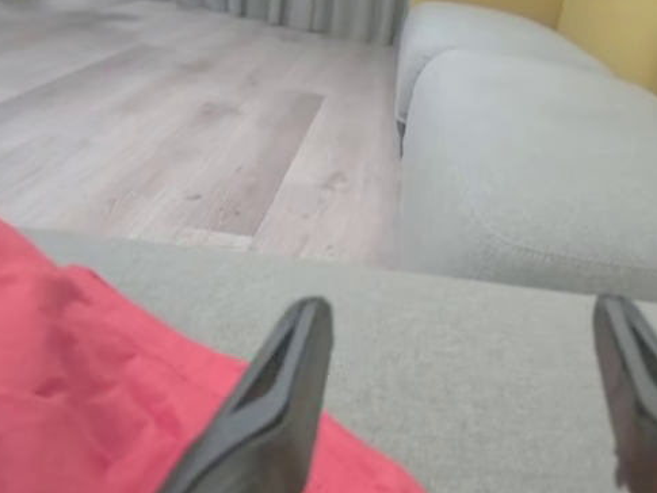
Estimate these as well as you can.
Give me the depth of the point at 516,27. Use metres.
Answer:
around 2.120 m
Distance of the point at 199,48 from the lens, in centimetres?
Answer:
around 268.9 cm
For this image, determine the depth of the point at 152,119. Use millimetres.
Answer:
around 1808 mm
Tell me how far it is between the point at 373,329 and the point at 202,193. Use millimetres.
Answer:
around 1128 mm
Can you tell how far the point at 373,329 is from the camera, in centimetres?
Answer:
around 33.5 cm
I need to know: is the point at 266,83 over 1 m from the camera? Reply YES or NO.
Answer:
YES
